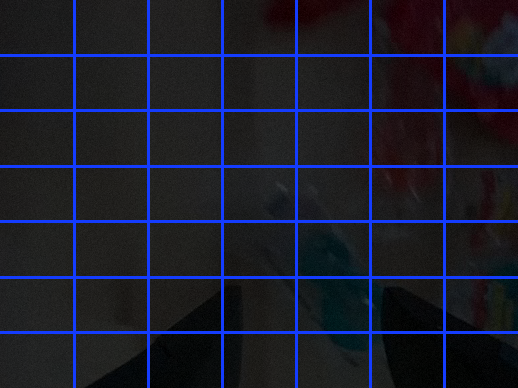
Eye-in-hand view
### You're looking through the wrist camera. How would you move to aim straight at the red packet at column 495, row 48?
54 millimetres to the right, then 63 millimetres up

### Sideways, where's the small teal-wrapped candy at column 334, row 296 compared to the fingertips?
8 millimetres to the right

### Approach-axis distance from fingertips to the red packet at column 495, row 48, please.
48 millimetres

